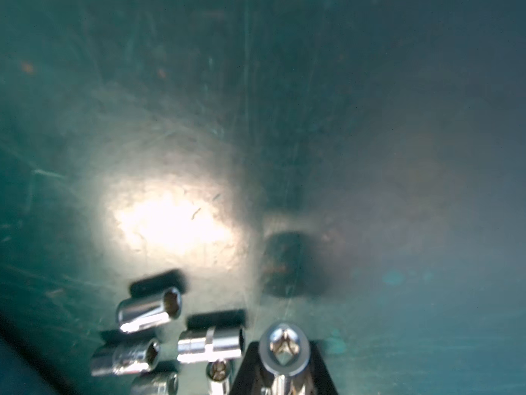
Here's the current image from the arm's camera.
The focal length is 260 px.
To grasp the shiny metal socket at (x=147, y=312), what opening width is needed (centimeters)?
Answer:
1.0cm
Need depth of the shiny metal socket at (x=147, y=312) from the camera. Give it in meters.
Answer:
0.089m
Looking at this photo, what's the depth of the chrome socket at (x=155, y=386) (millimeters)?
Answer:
120mm
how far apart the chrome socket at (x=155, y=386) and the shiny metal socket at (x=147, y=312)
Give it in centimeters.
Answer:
5.4cm
